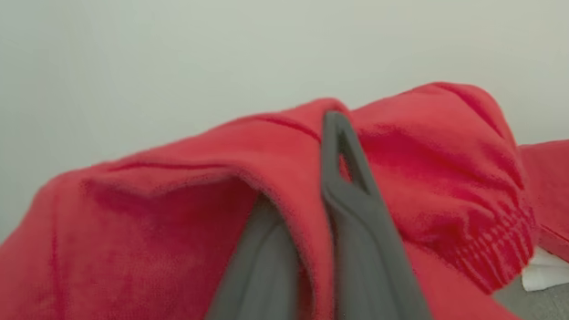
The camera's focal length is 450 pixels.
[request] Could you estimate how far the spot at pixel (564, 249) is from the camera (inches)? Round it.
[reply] 12 inches
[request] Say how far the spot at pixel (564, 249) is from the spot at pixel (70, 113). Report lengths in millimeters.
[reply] 623 millimeters
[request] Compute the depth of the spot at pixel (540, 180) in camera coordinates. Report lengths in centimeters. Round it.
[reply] 33 centimeters
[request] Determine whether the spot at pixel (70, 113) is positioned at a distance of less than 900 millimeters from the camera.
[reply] yep
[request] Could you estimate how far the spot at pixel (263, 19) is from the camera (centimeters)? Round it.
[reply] 55 centimeters
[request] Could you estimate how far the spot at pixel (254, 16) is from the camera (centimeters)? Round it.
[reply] 54 centimeters
